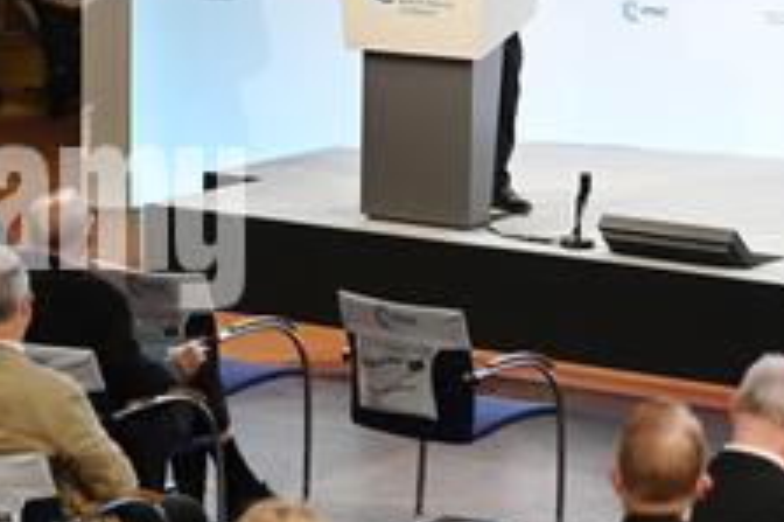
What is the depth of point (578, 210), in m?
11.258
